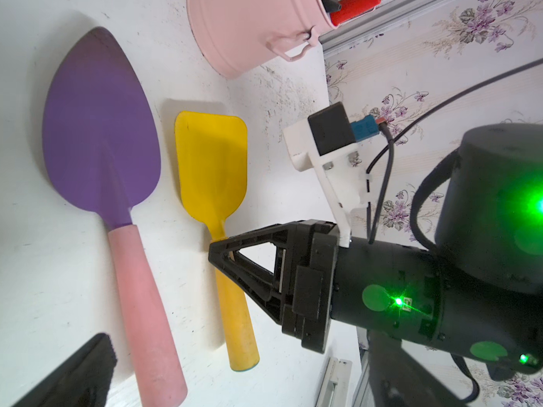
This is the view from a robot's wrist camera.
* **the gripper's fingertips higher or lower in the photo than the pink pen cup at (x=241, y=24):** lower
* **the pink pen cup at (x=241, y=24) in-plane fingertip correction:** 0.4 centimetres to the left and 11.4 centimetres up
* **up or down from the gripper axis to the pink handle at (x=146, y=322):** down
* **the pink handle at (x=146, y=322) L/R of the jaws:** left
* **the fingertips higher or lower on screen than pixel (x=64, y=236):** lower
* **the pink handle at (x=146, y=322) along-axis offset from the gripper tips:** 4.5 centimetres
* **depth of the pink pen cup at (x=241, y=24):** 22.7 centimetres
